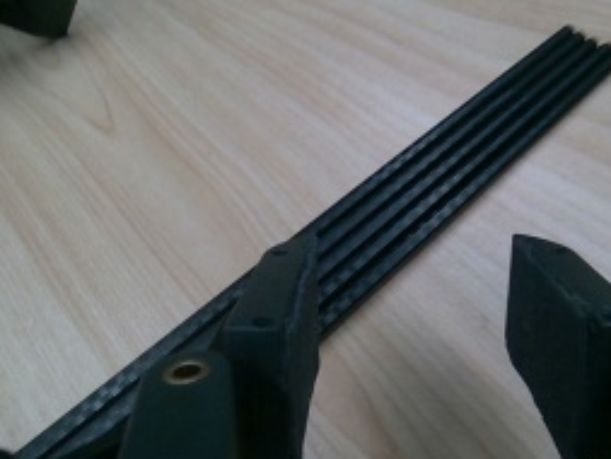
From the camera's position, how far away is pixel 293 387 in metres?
0.071

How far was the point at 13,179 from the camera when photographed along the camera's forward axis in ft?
0.612

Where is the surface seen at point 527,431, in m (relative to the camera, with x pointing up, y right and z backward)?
(-0.044, 0.049, -0.109)

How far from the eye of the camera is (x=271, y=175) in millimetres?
163

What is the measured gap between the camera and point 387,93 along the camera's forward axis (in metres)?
0.171

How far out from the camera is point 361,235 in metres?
0.141

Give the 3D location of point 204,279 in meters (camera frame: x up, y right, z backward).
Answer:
(-0.014, -0.027, -0.149)

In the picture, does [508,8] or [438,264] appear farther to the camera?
[508,8]

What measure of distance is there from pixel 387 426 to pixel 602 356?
0.208 ft

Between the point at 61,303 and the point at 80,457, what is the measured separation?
0.330ft

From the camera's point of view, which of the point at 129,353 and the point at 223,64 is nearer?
the point at 129,353

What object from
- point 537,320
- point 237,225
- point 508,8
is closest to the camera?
point 537,320

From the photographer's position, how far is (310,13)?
201 mm

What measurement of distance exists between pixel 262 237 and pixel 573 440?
10.1 centimetres

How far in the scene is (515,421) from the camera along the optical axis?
11.1cm

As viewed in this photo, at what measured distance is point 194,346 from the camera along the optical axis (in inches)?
5.36

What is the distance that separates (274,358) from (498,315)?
7.5 cm

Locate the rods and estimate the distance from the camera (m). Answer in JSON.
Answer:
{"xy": [440, 179], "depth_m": 0.147}
